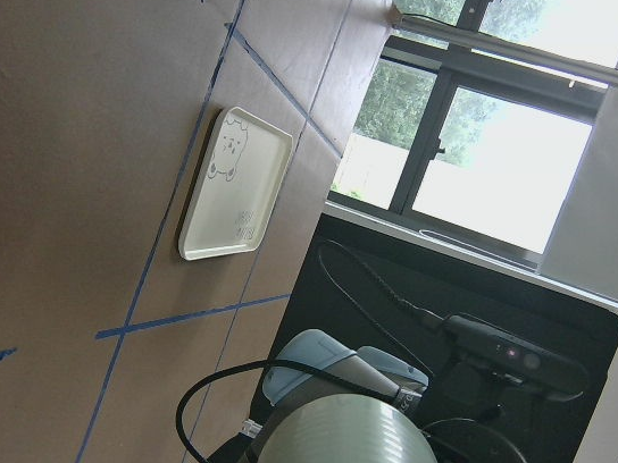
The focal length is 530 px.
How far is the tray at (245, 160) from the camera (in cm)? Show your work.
Actual size ≈ 22.1 cm
Opposite edges: (214, 255), (259, 120)
Size in pixels = √((259 − 214)² + (255 − 120)²) = 142 px
Depth = focal length × actual size ÷ size in pixels = 530 × 22.1 ÷ 142 = 82.5 cm
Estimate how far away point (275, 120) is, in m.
0.882
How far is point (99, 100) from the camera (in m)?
0.473
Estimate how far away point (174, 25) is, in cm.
53.4
